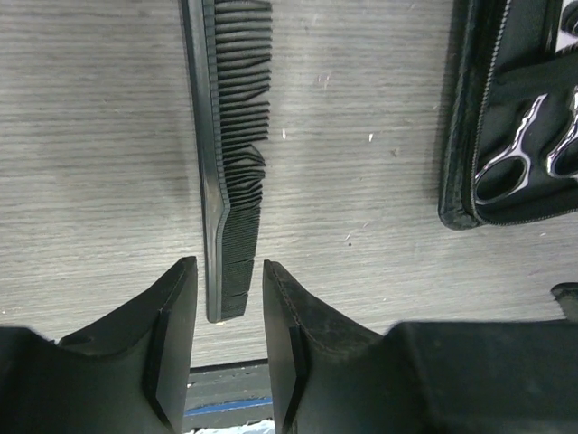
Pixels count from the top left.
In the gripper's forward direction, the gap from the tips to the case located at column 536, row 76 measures 3.5cm.
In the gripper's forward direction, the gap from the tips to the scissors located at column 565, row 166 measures 4.0cm.
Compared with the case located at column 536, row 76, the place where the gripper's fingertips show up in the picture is lower.
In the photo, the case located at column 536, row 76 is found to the right of the gripper.
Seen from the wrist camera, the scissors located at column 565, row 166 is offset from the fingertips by 14.4cm to the right.
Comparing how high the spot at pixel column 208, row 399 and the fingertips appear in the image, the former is lower.
